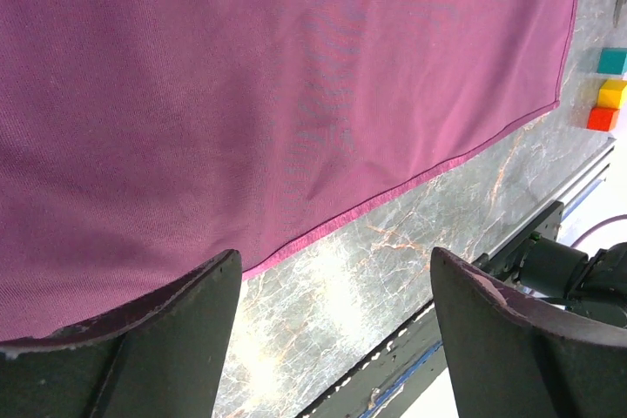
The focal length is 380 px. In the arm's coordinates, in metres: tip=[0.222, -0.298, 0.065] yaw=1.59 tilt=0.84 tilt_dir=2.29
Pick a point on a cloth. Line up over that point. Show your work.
Cloth: pixel (190, 130)
Going straight down, the gripper lands at: (260, 215)
Error right in the image ≈ -0.029 m
Error up in the image ≈ 0.047 m
Image right, in the arm's axes = (cos(yaw), sin(yaw)) = (cos(1.59), sin(1.59)) = (-0.019, 1.000)
Image up, in the arm's axes = (-sin(yaw), cos(yaw)) = (-1.000, -0.019)
Move = error right × image right + error up × image up = -0.029 × (-0.019, 1.000) + 0.047 × (-1.000, -0.019) = (-0.046, -0.030) m
Goal = tip + move = (0.222, -0.298) + (-0.046, -0.030) = (0.176, -0.328) m
Length of the move = √((-0.046)² + (-0.030)²) = 0.055 m
Lined up already (within 0.02 m)? 0.055 ≥ 0.02, so no
